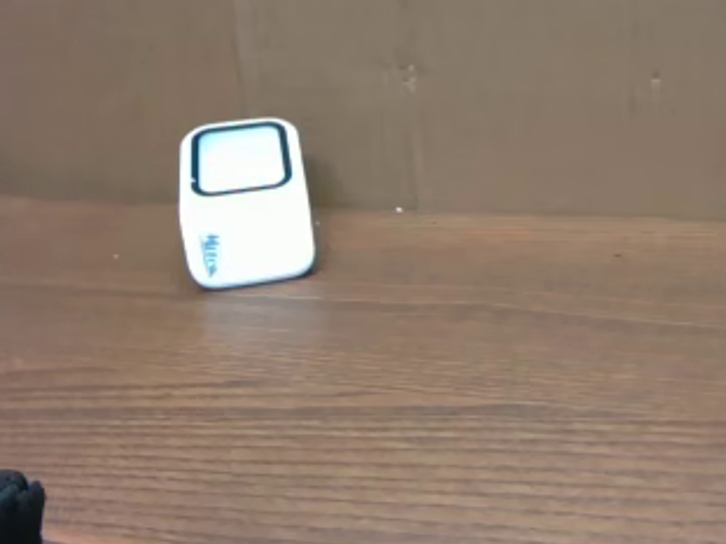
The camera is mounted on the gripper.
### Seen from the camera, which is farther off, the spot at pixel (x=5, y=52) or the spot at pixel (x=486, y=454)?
spot at pixel (x=5, y=52)

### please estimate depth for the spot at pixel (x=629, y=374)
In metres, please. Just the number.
0.419

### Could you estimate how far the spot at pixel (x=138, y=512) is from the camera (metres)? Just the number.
0.371

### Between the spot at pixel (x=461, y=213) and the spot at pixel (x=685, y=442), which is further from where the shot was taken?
spot at pixel (x=461, y=213)

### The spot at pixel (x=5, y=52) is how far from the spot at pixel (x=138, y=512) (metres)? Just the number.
0.525

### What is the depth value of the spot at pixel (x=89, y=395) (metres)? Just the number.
0.462

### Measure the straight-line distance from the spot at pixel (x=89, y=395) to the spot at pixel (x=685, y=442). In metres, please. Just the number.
0.332

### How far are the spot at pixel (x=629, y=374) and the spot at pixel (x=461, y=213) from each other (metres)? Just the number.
0.257

